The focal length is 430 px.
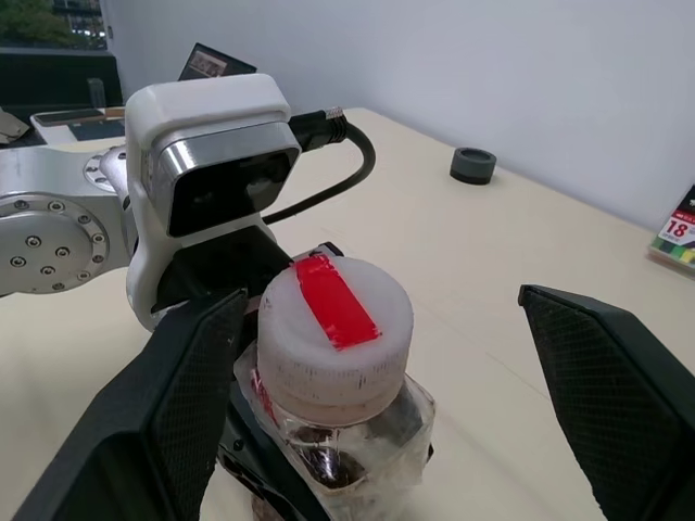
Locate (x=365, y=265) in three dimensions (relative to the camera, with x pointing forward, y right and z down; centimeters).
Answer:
(11.8, 0.6, 0.1)

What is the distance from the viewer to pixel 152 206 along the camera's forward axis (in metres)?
0.144

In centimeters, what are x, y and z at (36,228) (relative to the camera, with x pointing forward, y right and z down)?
(18.8, -13.5, -1.5)

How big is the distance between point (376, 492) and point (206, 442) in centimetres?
7.0

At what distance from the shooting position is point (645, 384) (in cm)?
6.3

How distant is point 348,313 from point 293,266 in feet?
0.067

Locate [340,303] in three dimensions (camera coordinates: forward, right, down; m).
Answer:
(0.105, 0.000, 0.010)

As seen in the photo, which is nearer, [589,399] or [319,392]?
[589,399]

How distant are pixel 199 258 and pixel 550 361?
130 millimetres

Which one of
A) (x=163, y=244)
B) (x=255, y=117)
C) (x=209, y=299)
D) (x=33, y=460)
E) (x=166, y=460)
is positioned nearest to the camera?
(x=166, y=460)

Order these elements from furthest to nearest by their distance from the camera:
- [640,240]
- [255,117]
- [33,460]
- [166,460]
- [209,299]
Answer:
[640,240]
[33,460]
[255,117]
[209,299]
[166,460]

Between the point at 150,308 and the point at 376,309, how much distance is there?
0.127 metres

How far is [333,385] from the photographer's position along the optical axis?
0.098 m

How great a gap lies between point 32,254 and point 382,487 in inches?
7.16

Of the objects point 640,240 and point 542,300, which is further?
point 640,240

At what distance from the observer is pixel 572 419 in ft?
0.265

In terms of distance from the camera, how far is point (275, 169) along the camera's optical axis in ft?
0.449

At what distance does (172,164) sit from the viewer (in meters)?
0.114

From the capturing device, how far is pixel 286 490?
12.6cm

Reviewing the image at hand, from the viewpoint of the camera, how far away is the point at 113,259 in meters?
0.221

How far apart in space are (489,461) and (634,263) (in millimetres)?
381

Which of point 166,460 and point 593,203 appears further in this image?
point 593,203

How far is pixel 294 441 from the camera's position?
0.116 metres
